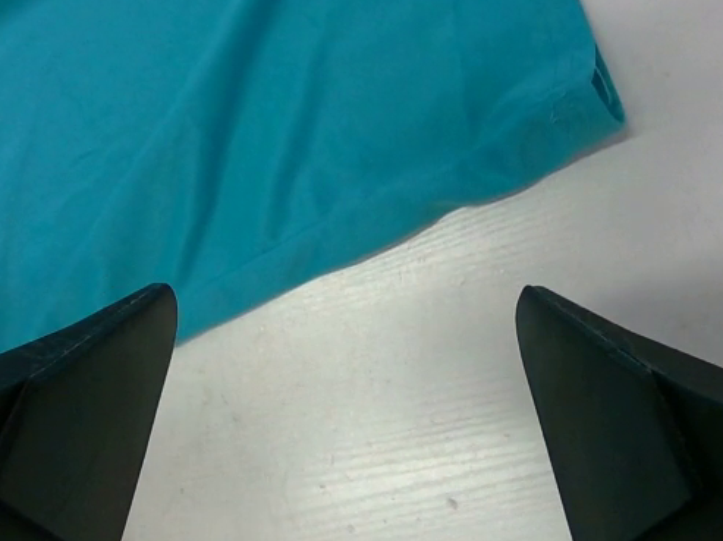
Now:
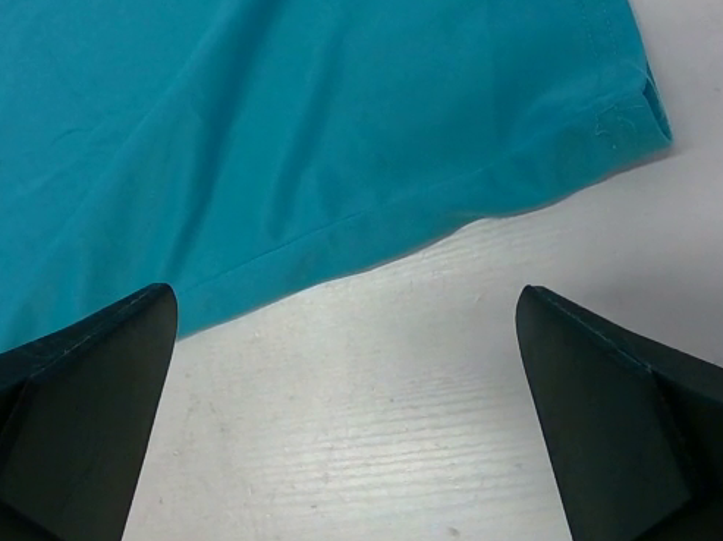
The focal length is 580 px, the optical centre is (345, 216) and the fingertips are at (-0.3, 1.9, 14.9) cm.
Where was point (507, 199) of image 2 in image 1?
[482, 188]
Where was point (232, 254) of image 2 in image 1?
[236, 254]
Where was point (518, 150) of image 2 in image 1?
[487, 142]
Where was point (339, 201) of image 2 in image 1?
[330, 199]
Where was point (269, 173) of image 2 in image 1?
[265, 178]
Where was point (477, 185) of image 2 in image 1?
[453, 177]
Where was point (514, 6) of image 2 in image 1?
[476, 13]
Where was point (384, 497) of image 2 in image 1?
[387, 473]
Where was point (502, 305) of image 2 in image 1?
[484, 287]
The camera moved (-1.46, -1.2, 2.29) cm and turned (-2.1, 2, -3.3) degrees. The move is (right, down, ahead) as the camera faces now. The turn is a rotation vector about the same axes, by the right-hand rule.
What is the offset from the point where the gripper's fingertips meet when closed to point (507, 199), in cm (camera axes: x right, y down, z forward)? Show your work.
Same point in image 1: (482, 188)
Lens distortion: small
Without the rotation = (482, 188) rotated by (2.1, -2, 3.3) degrees = (463, 174)
Disparity in x = 463 - 507 = -44 px
Pixels from centre = 463 - 345 = 118 px
Depth = (focal length × move right - pixels from centre × move ahead) / disparity = (580 × (-1.46) - 118 × 2.29) / (-44) = (-846.8 - 270.22) / (-44) = -1117.02 / (-44) = 25.4 cm
Right of the camera = (x - centre x) × depth / focal length = (507 - 345) × 25.4 / 580 = 7.1 cm
Down from the camera = (y - centre y) × depth / focal length = (199 - 216) × 25.4 / 580 = -0.7 cm
From the fingertips = (right, down, depth) - fingertips = (7.1, -0.7, 25.4) - (-0.3, 1.9, 14.9) = (7.4, -2.6, 10.5) cm
Would closing now pinch that exact spot? no
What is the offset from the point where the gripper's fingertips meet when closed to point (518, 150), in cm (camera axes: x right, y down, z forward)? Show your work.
Same point in image 1: (487, 142)
Lens distortion: small
Without the rotation = (487, 142) rotated by (2.1, -2, 3.3) degrees = (471, 129)
Disparity in x = 471 - 518 = -47 px
Pixels from centre = 471 - 345 = 126 px
Depth = (focal length × move right - pixels from centre × move ahead) / disparity = (580 × (-1.46) - 126 × 2.29) / (-47) = (-846.8 - 288.54) / (-47) = -1135.34 / (-47) = 24.2 cm
Right of the camera = (x - centre x) × depth / focal length = (518 - 345) × 24.2 / 580 = 7.2 cm
Down from the camera = (y - centre y) × depth / focal length = (150 - 216) × 24.2 / 580 = -2.8 cm
From the fingertips = (right, down, depth) - fingertips = (7.2, -2.8, 24.2) - (-0.3, 1.9, 14.9) = (7.5, -4.7, 9.3) cm
Would closing now pinch that exact spot? no
